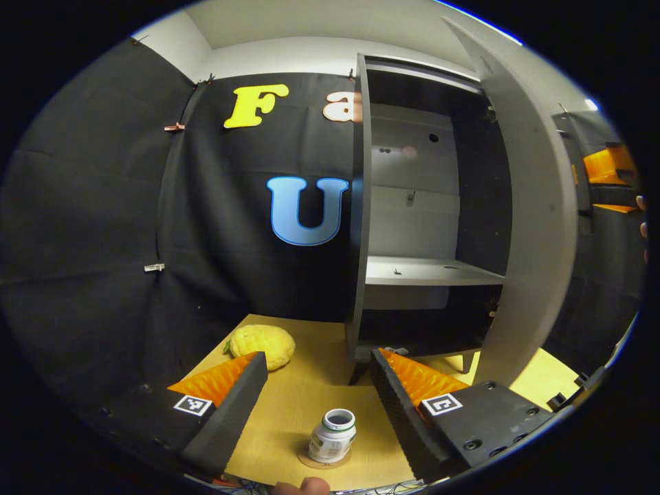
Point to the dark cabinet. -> (360, 206)
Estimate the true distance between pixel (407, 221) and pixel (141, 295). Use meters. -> About 1.031 m, straight-line.
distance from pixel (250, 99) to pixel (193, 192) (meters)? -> The distance is about 0.563 m.
